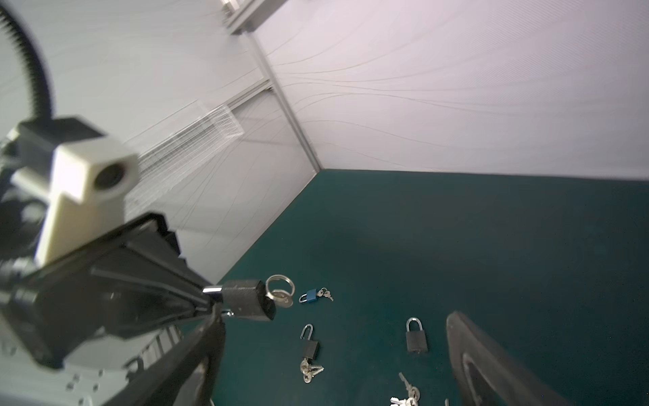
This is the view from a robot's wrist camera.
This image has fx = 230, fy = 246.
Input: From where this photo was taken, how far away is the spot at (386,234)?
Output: ~22.6 in.
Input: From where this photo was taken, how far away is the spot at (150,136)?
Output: ~24.7 in.
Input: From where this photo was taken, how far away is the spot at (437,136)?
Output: ~24.5 in.
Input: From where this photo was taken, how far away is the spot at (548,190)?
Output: ~18.6 in.
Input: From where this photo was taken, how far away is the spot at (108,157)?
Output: ~5.3 in.
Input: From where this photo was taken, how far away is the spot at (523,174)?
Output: ~20.8 in.
